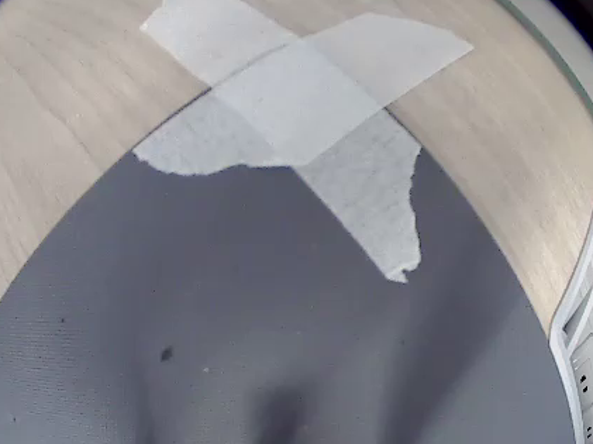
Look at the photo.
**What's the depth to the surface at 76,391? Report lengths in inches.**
2.8 inches.

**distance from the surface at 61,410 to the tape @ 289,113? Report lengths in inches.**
3.6 inches.

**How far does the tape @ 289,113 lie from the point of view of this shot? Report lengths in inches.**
3.6 inches.

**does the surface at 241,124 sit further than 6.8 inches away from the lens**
No.

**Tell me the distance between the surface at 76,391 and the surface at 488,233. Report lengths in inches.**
4.4 inches.

